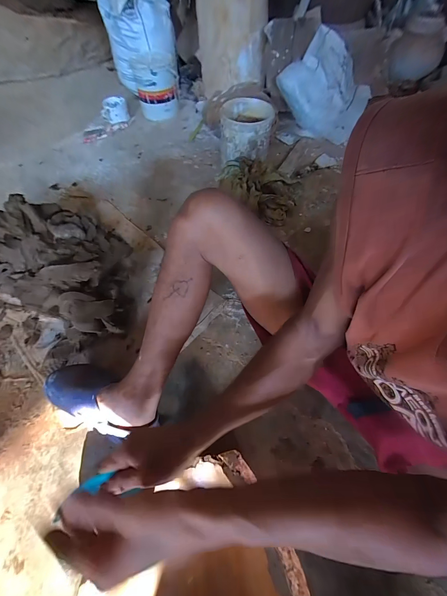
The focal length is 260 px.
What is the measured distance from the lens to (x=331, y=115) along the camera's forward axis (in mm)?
1029

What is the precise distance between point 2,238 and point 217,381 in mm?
594

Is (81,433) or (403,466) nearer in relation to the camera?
(403,466)

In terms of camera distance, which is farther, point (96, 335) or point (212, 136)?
point (212, 136)

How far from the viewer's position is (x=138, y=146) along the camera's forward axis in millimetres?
1043

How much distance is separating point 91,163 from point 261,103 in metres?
0.685

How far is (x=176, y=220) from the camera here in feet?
1.513

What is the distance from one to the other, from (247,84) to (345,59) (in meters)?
0.406

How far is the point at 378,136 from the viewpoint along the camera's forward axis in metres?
0.190

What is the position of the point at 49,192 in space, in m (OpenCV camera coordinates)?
(-0.634, -0.387, 0.933)

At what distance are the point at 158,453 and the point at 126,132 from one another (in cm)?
124.5

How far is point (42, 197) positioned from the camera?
939 mm

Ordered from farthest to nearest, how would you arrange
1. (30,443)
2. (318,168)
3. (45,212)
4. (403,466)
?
(318,168)
(45,212)
(30,443)
(403,466)

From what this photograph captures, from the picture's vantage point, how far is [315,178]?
0.944 m

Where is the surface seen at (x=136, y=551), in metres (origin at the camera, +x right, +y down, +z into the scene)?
(-0.074, 0.216, 0.217)

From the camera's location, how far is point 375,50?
3.603ft

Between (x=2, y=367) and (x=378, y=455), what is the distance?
2.706 feet

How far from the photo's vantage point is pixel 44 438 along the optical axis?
552 mm

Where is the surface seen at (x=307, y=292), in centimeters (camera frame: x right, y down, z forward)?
(15.3, -1.0, 46.5)

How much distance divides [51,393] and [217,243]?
0.450 m

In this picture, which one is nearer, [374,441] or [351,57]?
[374,441]

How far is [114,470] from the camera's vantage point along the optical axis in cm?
33.1

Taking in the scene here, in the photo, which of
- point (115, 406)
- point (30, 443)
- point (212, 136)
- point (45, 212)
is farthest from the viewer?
point (212, 136)
